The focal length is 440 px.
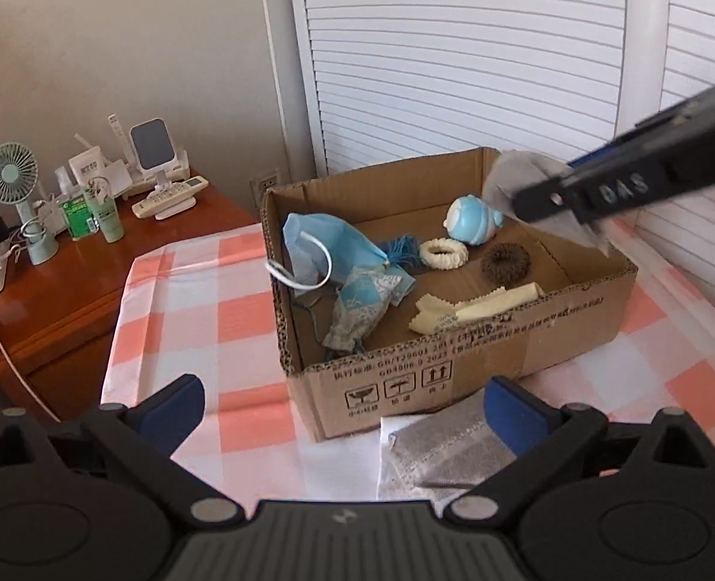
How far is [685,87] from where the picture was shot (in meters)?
0.339

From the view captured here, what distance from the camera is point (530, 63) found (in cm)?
52.4

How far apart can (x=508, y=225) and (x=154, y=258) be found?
40.3 centimetres

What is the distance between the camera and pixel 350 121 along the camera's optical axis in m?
0.931

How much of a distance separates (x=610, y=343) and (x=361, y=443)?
220 millimetres

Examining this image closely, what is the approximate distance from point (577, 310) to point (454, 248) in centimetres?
14.9

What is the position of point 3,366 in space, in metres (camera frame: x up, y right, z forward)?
(-0.109, -0.484, 0.461)

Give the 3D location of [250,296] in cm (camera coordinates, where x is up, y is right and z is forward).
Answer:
(-0.6, -10.3, 42.2)

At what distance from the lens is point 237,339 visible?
1.241 feet

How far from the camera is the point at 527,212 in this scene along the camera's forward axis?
19.6 cm

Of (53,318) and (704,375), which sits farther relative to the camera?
(53,318)

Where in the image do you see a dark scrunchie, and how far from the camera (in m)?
(505, 262), 0.373 m

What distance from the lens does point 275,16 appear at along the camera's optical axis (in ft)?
2.844

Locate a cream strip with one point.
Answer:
(474, 307)

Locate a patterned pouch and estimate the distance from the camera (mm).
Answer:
(364, 301), 331 mm

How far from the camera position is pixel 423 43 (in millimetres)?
659

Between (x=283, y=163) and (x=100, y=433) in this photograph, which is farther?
(x=283, y=163)

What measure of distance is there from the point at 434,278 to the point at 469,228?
0.191 ft

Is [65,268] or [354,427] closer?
[354,427]

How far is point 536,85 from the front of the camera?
53.7 centimetres

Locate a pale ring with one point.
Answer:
(443,254)

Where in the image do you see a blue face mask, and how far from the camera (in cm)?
(317, 247), 32.2 cm
